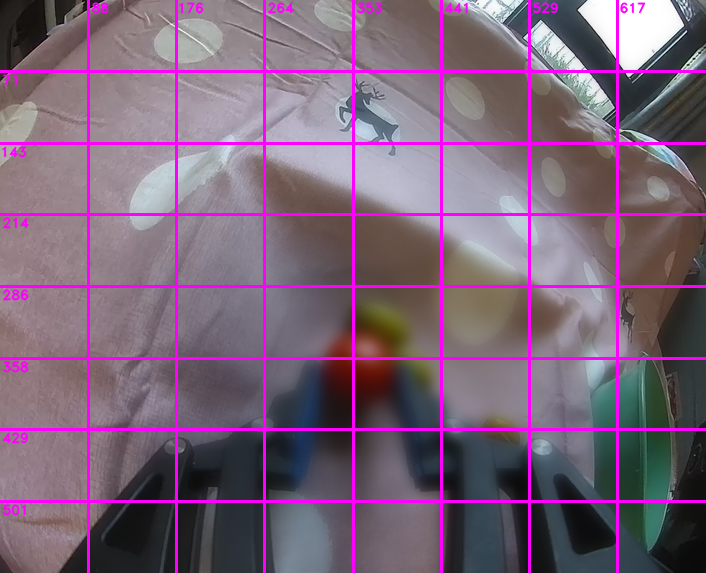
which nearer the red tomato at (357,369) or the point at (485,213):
red tomato at (357,369)
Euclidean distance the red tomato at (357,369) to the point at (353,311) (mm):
35
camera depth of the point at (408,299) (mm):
160
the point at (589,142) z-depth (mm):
371
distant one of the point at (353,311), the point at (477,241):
point at (477,241)
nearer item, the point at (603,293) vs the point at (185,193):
point at (185,193)
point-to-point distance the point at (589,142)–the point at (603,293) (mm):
287
